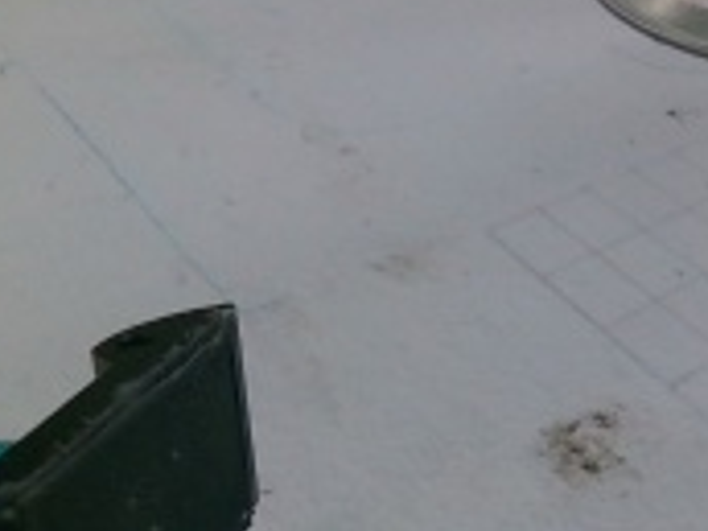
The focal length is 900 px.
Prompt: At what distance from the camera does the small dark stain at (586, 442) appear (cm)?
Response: 19.0cm

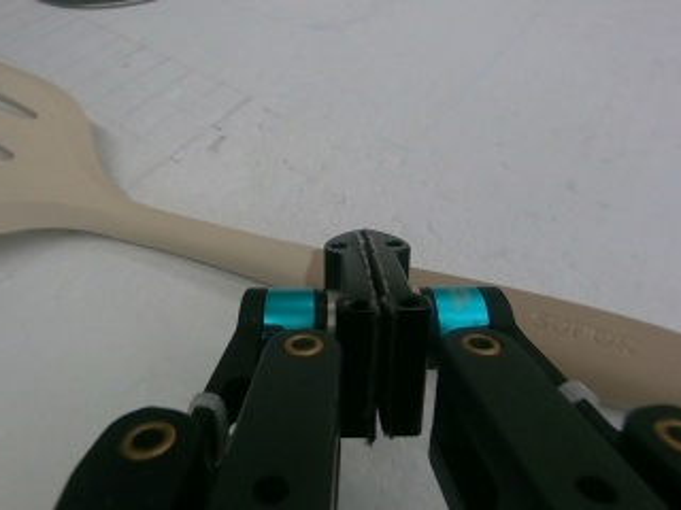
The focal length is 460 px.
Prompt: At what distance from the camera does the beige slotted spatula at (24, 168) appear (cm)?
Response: 15.9cm

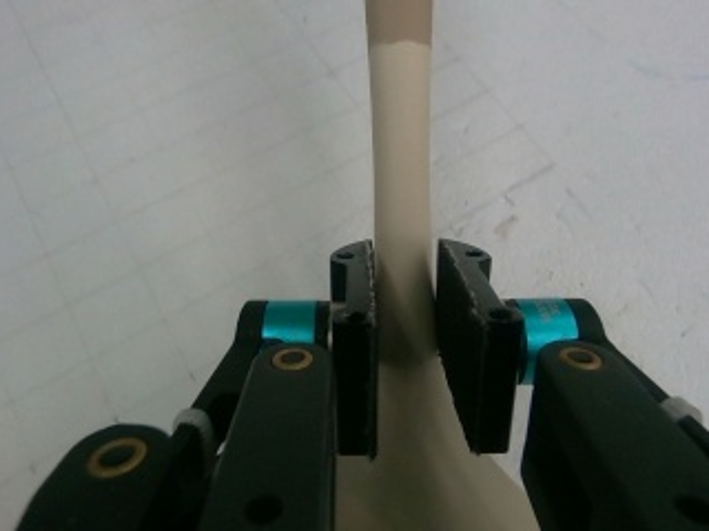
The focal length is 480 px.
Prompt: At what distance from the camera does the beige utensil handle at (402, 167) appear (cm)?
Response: 10.1cm

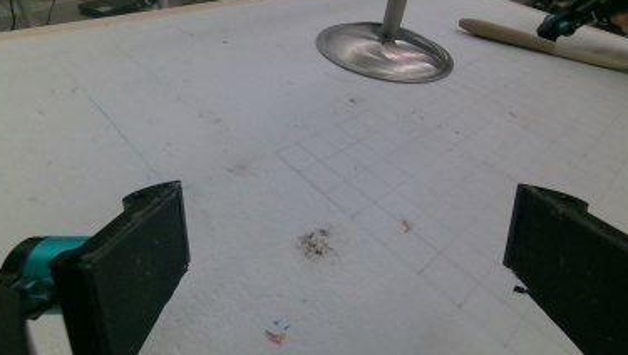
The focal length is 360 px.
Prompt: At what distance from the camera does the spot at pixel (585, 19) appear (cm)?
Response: 43.9cm

